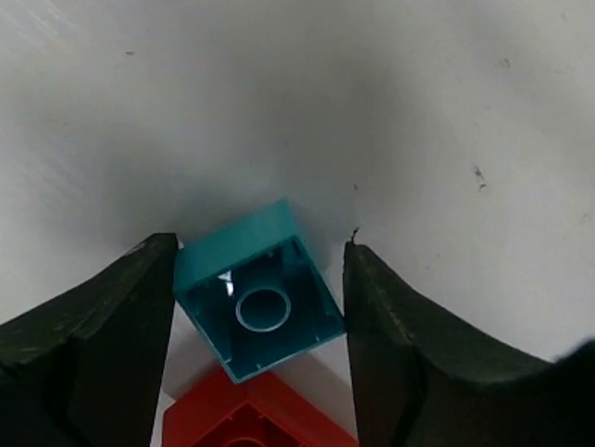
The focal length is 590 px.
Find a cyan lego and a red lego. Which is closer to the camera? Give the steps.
Cyan lego: pixel (252, 290), depth ≈ 13.4 cm
Red lego: pixel (248, 443), depth ≈ 15.9 cm
Compare the depths: 13.4 < 15.9
Answer: cyan lego
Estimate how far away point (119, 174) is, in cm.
14.3
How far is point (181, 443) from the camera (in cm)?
15.2
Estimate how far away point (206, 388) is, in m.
0.16
